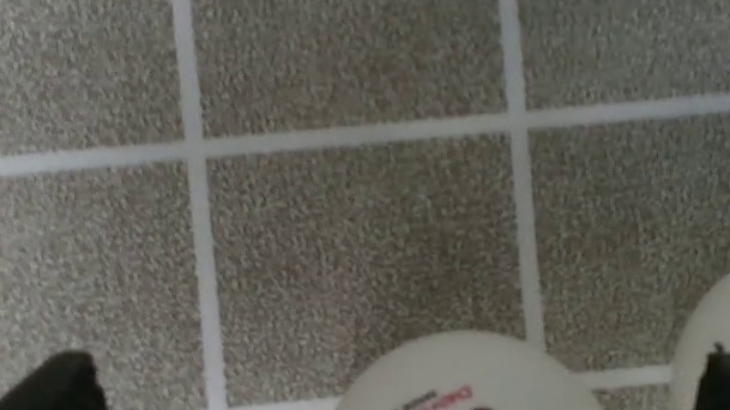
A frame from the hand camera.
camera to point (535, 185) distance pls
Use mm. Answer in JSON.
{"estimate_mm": 158}
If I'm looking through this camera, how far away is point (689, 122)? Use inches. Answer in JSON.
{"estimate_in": 6.2}
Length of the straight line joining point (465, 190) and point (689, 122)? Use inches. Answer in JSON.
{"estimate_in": 1.4}
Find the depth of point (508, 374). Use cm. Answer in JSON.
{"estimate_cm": 13.2}
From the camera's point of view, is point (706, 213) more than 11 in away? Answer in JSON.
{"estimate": false}
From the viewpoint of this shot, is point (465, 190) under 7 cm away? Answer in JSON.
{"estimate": false}
